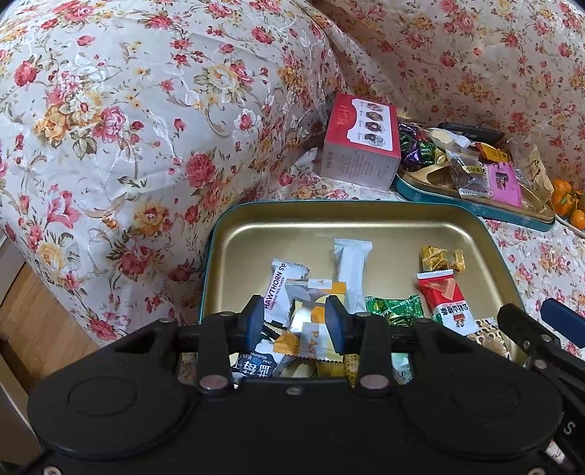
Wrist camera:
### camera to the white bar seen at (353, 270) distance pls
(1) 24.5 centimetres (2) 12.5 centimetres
1

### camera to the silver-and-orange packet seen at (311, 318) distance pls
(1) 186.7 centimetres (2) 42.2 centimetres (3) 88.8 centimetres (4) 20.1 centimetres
4

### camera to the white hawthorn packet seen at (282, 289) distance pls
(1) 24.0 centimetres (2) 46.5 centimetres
1

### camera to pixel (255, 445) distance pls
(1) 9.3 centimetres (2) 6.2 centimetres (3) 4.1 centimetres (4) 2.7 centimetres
3

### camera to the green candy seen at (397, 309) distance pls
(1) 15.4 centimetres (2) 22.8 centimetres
2

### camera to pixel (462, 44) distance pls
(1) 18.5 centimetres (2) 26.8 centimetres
2

